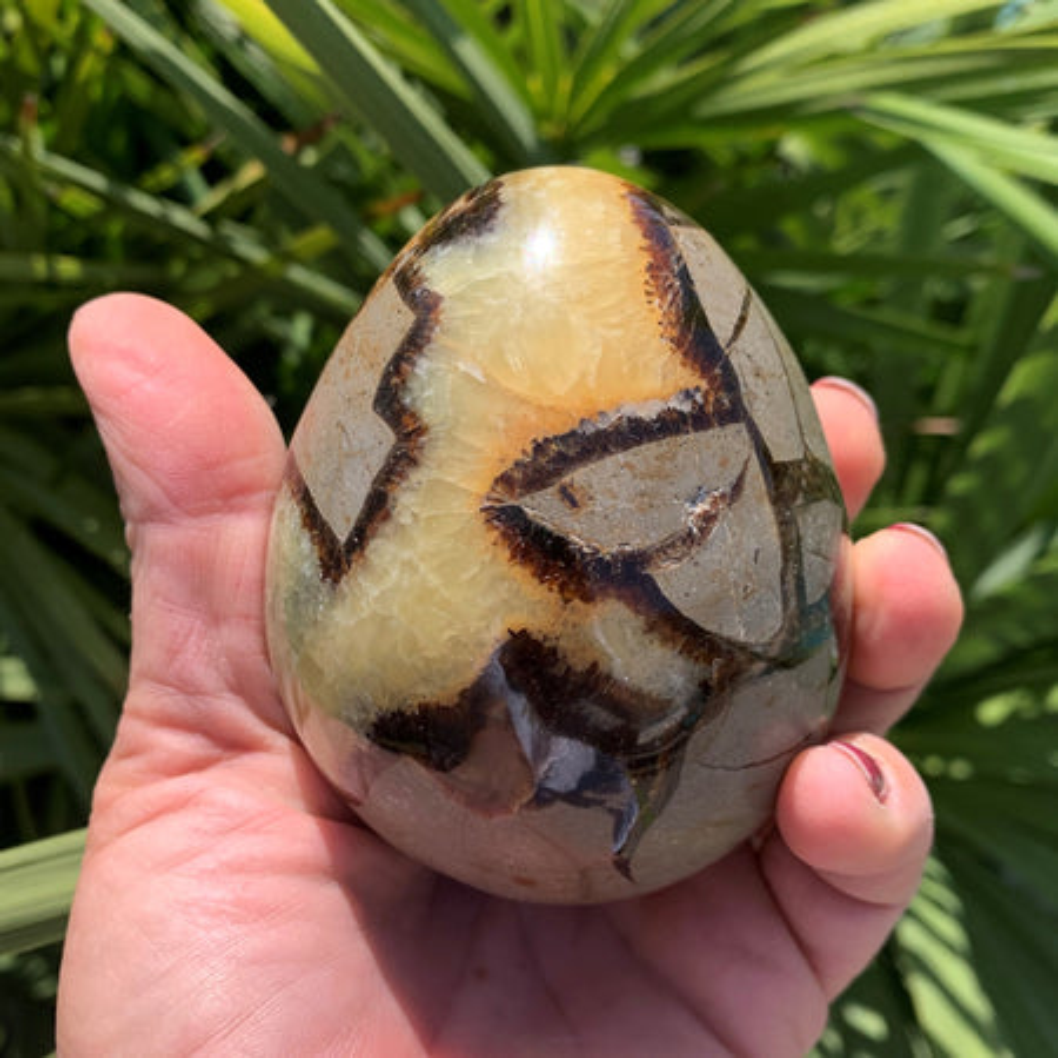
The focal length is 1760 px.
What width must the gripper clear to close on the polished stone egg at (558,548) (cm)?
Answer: 7.5
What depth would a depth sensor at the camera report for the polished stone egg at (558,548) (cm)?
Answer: 22.9
